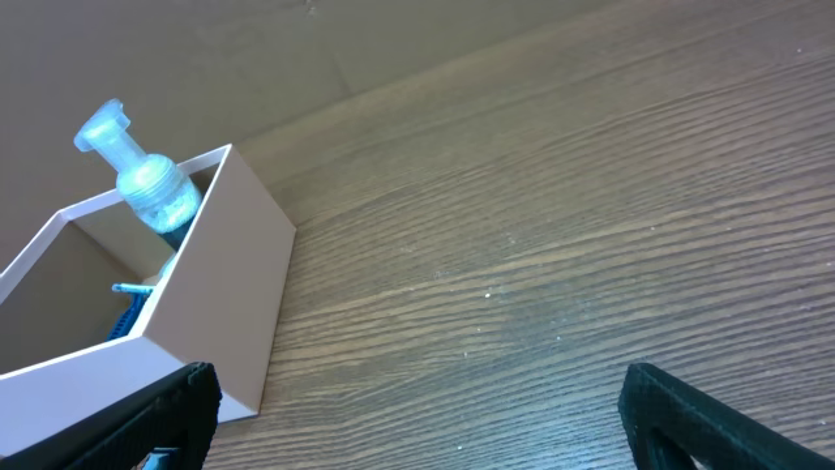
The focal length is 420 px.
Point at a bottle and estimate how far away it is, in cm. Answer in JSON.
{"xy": [158, 189], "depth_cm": 30.2}
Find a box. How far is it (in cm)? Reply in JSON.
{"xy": [71, 372], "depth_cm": 22.5}
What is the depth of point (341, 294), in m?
0.331
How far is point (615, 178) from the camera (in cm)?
31.6
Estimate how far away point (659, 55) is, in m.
0.407
